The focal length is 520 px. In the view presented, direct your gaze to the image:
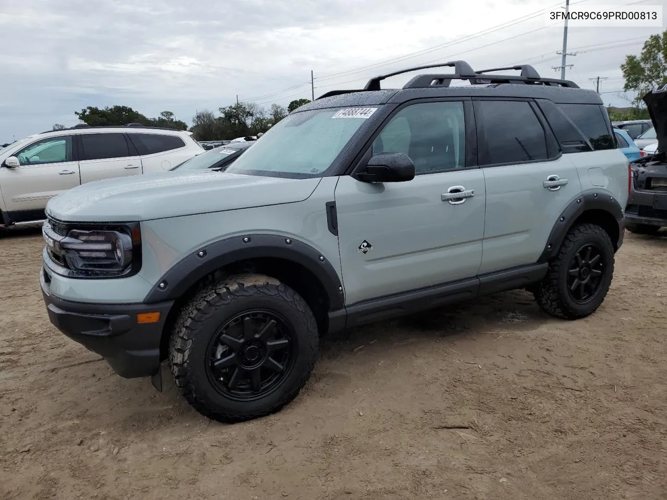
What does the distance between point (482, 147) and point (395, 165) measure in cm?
103

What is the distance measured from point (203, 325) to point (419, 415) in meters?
1.31

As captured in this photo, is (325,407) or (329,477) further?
(325,407)

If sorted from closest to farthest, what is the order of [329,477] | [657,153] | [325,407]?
[329,477], [325,407], [657,153]

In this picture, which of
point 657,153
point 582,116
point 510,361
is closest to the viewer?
point 510,361

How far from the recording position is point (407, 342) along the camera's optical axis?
3945mm

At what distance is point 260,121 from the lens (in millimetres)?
55281

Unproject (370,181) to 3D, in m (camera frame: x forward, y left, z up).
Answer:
(3.04, -0.22, 0.40)

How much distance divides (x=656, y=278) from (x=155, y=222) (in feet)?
17.8

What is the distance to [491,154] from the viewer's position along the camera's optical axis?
367 centimetres

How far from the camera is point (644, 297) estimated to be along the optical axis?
16.3 feet

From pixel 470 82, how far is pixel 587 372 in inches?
87.9

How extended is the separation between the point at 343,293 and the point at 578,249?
2.21 metres

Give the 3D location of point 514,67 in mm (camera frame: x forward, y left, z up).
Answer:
(4340, -1518, 1532)

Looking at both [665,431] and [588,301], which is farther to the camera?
[588,301]

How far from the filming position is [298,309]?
291 cm

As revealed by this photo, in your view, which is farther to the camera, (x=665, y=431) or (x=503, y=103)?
(x=503, y=103)

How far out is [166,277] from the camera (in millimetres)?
2568

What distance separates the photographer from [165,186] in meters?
2.84

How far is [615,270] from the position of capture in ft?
19.9

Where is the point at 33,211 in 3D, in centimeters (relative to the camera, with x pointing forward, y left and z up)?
(886, 516, 66)

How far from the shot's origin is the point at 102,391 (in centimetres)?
330

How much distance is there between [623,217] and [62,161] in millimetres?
8703
